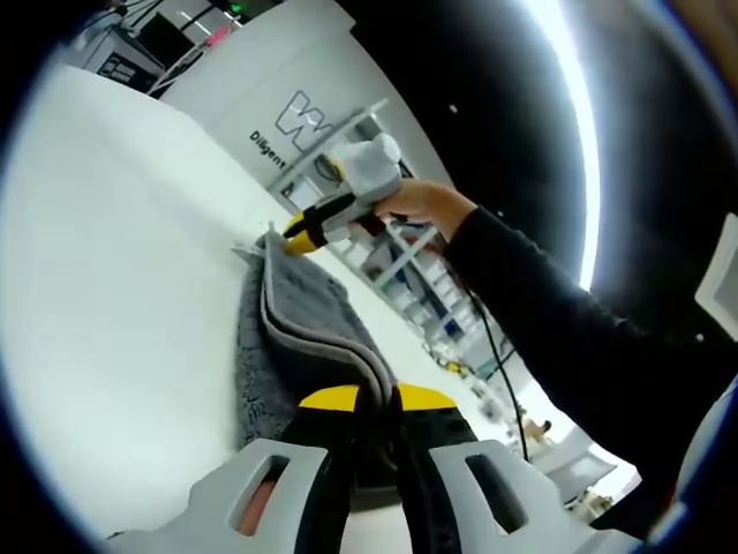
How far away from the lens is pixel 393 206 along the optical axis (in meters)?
0.310

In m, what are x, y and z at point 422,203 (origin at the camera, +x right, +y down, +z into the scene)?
(0.066, -0.096, 0.313)

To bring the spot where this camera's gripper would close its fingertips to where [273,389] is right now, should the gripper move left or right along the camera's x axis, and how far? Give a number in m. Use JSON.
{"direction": "left", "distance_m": 0.050}

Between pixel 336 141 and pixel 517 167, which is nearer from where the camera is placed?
pixel 336 141

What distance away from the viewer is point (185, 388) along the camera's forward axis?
7.8cm

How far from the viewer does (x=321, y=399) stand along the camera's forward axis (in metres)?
0.090

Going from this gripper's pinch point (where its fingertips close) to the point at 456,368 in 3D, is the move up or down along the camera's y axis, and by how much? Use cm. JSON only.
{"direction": "down", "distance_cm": 44.3}

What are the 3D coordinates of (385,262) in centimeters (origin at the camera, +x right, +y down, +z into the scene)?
(16.9, -17.3, 321.5)

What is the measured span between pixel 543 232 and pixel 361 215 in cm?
345.8

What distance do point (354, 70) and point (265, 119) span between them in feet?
3.574

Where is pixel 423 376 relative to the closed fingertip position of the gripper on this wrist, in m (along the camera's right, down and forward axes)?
(0.128, 0.197, 0.433)

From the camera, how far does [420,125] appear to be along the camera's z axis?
2.684 m

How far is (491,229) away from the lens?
0.290 metres

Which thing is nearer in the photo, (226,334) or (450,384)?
(226,334)

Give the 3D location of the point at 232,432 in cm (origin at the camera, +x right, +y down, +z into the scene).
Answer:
(-6.5, 7.2, 8.2)

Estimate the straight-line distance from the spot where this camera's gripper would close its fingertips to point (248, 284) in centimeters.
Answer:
15.0

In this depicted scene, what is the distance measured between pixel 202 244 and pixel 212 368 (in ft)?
0.449

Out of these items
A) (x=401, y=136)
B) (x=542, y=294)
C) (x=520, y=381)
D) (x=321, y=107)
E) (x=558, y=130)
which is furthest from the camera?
(x=520, y=381)

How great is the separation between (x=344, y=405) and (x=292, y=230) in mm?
300

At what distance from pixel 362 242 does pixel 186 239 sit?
2824 mm

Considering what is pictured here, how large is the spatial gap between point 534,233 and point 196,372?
3.794m

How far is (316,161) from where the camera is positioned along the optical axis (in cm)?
229.3

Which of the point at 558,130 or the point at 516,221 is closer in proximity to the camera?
the point at 558,130

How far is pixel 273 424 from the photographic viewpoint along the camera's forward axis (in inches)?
3.56

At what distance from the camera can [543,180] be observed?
215.4cm

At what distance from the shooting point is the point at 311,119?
2094 mm

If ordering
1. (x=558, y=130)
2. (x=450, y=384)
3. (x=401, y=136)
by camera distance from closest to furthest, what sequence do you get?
(x=450, y=384) < (x=558, y=130) < (x=401, y=136)
